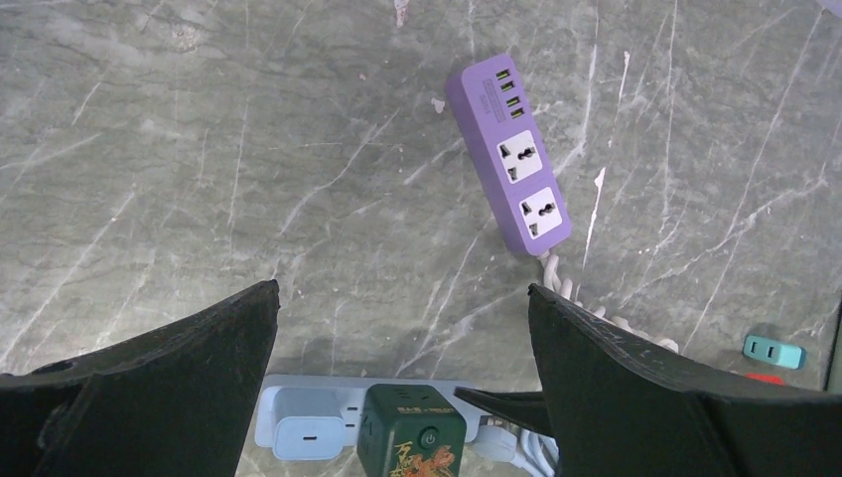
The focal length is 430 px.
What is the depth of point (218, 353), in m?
0.106
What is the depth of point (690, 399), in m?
0.060
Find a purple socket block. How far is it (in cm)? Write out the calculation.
Pixel: (492, 121)
Edges: (474, 65), (548, 248)
Span in pixels = sqrt((548 - 474)**2 + (248 - 65)**2) = 197 px
Real span ~ 15.7 cm
Depth = focal length * real span / span in pixels = 430 * 15.7 / 197 = 34.3 cm
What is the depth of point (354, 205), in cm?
32.8
